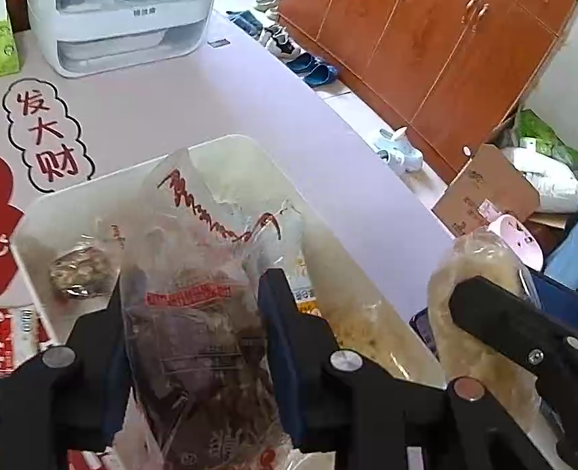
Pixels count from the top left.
> Can you estimate how far the spot at pixel [296, 426] is from the spot at pixel [186, 77] (inches)?
22.5
> Find the depth of the spot at pixel [428, 439]. Measure in inches.
3.0
> Which sits further from the lens, the spot at pixel [29, 81] or the spot at pixel [488, 324]?
spot at pixel [29, 81]
